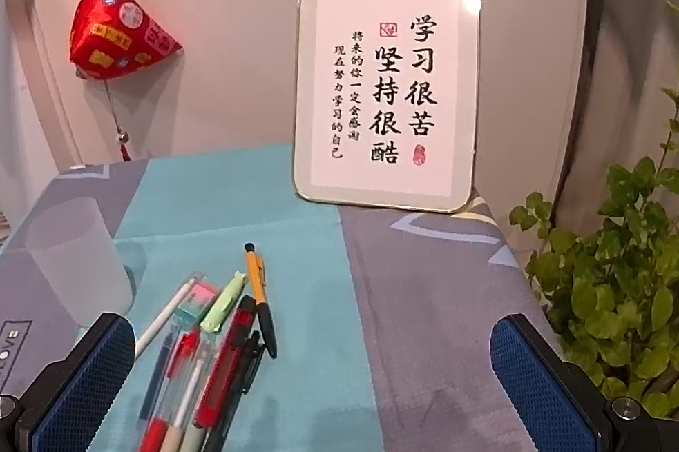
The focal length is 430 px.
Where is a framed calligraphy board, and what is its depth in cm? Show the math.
Location: (387, 53)
Endpoints: (297, 90), (476, 97)
Size in the image = √((476 − 297)² + (97 − 90)²) = 179 px
Actual size ≈ 18.9 cm
Depth = focal length × actual size / size in the image = 430 × 18.9 / 179 = 45.4 cm
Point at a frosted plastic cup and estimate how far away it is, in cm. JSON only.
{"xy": [68, 259], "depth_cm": 29.3}
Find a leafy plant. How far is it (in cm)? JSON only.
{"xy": [640, 299], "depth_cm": 44.4}
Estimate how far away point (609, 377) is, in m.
0.460
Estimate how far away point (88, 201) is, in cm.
34.1
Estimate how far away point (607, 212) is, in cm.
48.3
